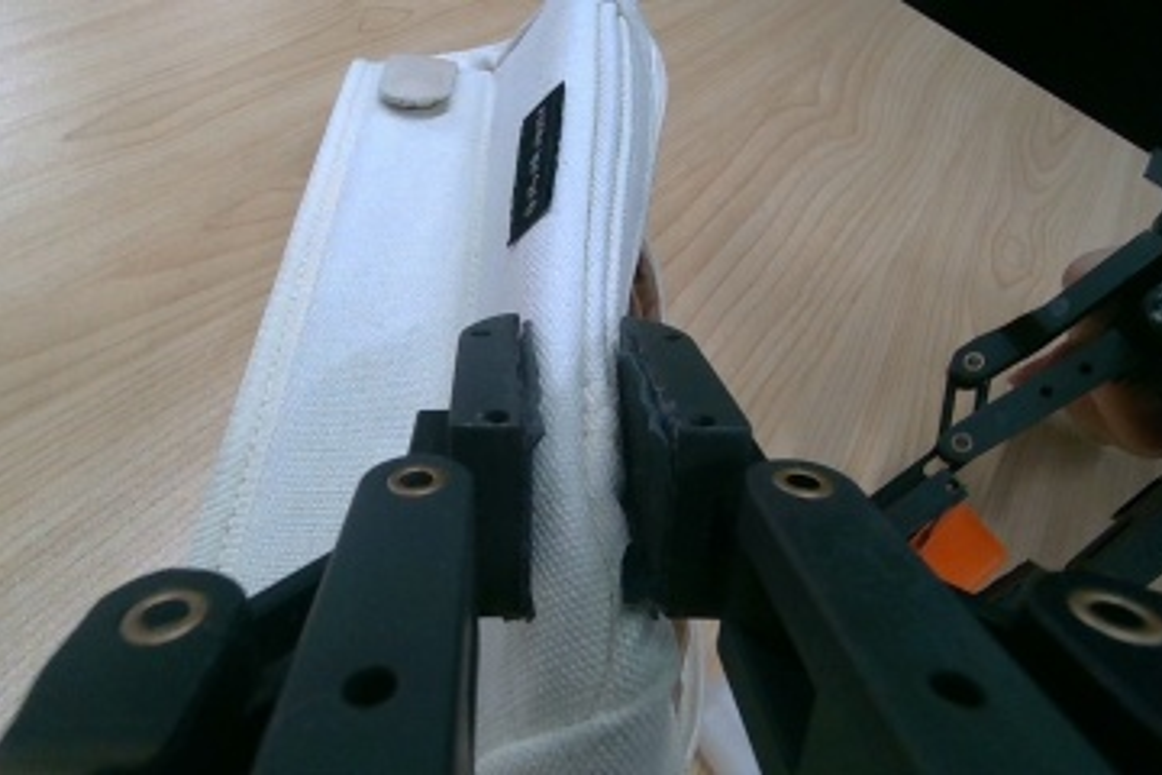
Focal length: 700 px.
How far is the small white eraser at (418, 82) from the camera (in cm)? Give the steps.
Actual size ≈ 2.4 cm
Edges: (382, 82), (453, 82)
Size in the image = 453 - 382 = 71 px
Distance = focal length * actual size / size in the image = 700 * 2.4 / 71 = 23.7 cm
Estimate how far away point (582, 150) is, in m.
0.152
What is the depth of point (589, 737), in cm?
9.1
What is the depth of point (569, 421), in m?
0.107
